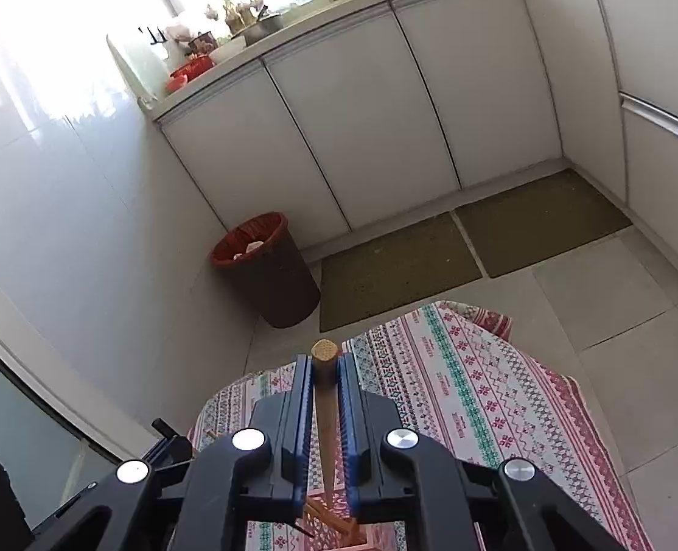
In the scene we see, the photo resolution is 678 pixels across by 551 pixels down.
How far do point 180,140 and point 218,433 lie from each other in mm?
922

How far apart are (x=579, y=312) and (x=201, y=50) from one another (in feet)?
5.561

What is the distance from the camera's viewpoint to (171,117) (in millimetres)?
1037

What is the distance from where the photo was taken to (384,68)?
37.84 inches

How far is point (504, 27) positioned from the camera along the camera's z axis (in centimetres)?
85.3

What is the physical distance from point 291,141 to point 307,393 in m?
1.107

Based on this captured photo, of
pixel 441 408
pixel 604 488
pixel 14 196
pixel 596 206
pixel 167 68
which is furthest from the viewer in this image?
pixel 167 68

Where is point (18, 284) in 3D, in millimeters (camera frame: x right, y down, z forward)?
(-569, 15, 487)

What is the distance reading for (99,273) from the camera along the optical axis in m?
0.699

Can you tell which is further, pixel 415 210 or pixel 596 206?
pixel 415 210

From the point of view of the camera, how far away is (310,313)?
1.204 metres

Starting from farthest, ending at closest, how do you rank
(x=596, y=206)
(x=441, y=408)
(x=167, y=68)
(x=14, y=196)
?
(x=167, y=68), (x=596, y=206), (x=14, y=196), (x=441, y=408)

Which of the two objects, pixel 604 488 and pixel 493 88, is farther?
pixel 493 88

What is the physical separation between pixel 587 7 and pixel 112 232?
1.234 metres

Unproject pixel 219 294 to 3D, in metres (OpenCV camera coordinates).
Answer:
(-0.372, 0.061, 1.130)

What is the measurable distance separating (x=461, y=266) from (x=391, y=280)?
221mm

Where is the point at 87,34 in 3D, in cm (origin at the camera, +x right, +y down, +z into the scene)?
(-75.4, -73.6, 76.8)

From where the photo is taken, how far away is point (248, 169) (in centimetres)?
115.9

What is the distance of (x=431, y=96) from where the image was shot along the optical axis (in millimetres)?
1008

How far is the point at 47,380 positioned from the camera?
0.398 metres

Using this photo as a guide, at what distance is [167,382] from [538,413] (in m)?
0.767

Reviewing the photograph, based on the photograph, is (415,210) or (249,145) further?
(415,210)

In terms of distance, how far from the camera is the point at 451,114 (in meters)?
1.040
